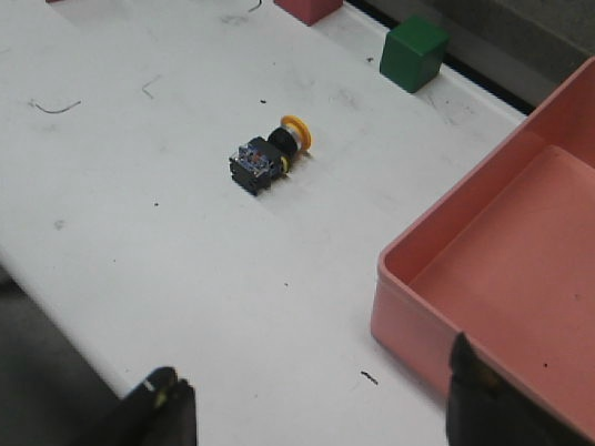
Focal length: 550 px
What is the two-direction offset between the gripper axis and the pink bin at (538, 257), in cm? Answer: Right 19.8cm / down 10.3cm.
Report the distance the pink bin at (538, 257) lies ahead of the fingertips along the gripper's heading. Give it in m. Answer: About 0.355m.
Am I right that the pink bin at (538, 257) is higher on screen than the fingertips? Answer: Yes.
